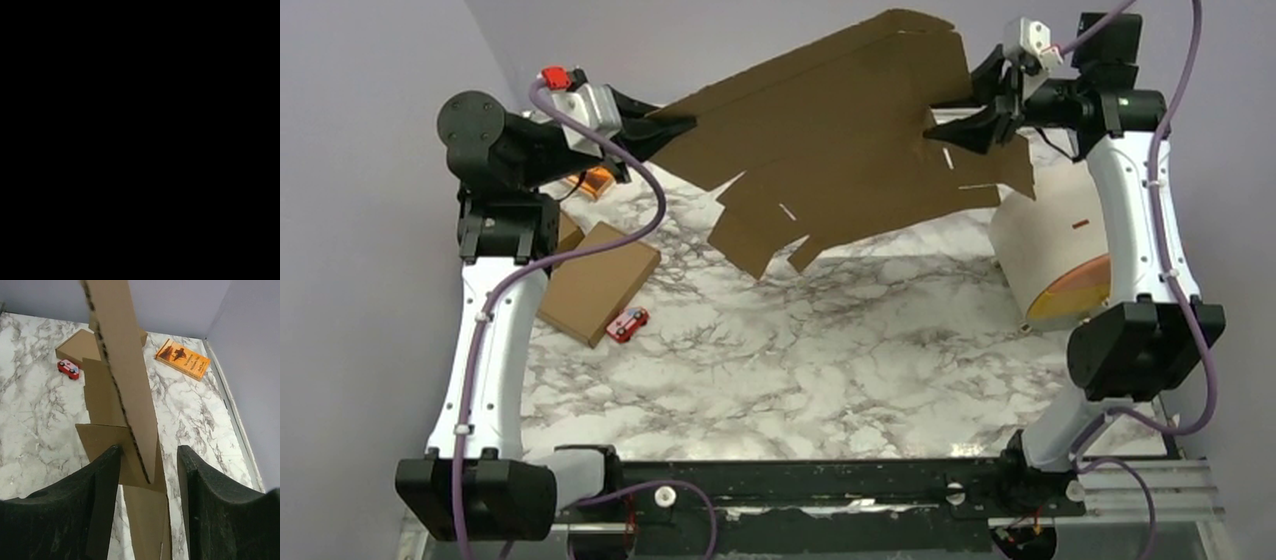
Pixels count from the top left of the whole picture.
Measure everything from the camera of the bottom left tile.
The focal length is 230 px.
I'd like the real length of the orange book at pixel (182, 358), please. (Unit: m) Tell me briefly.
Measured end to end, the orange book at pixel (182, 358) is approximately 0.174 m.

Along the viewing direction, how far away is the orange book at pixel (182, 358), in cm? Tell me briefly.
Looking through the camera, the orange book at pixel (182, 358) is about 78.8 cm away.

